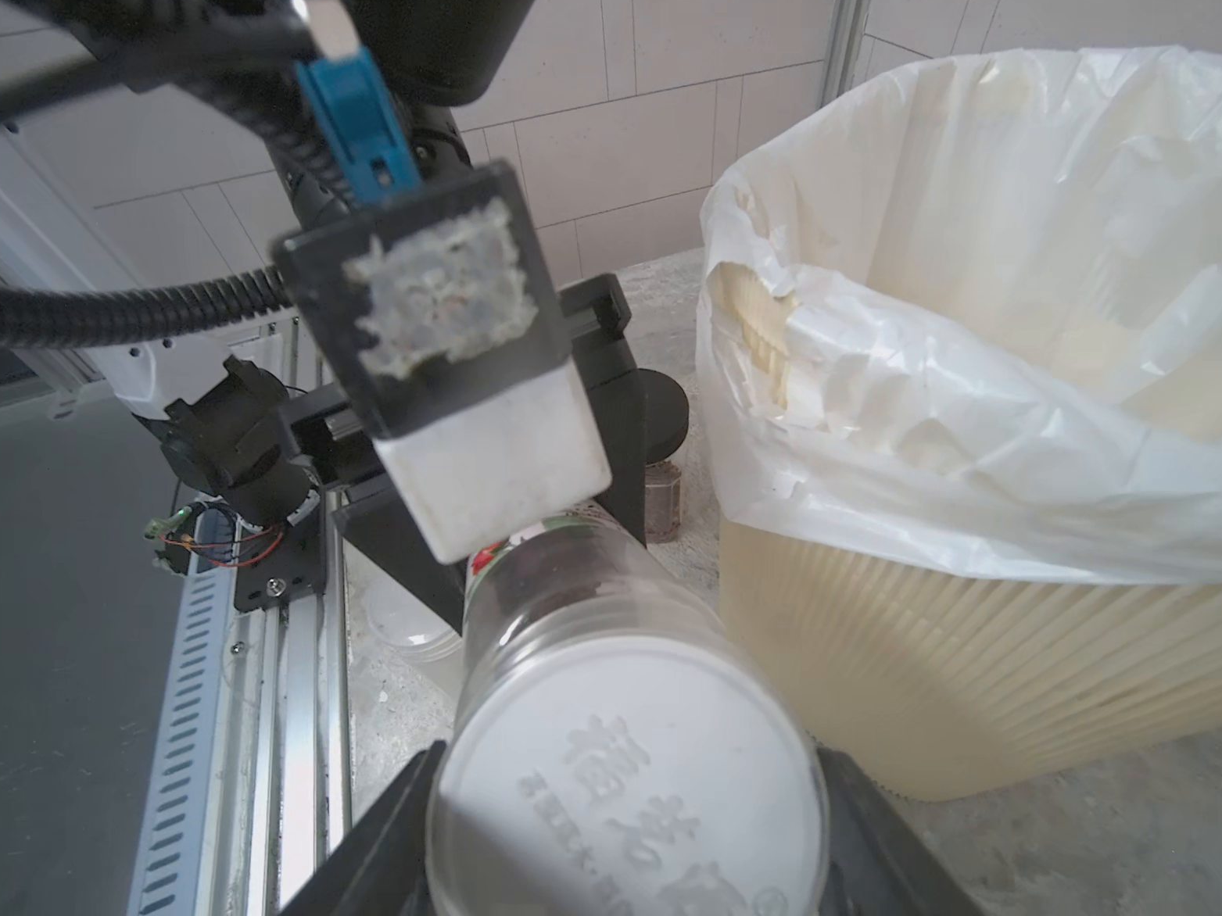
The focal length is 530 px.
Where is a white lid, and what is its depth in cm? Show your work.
Position in the image: (628, 790)
Edge pixels: (438, 775), (818, 775)
Apparent span = 818 - 438 = 380 px
Actual span: about 5.6 cm
Depth = focal length * actual span / apparent span = 530 * 5.6 / 380 = 7.8 cm
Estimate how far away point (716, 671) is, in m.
0.08
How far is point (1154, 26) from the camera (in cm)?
41.4
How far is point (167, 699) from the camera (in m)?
0.40
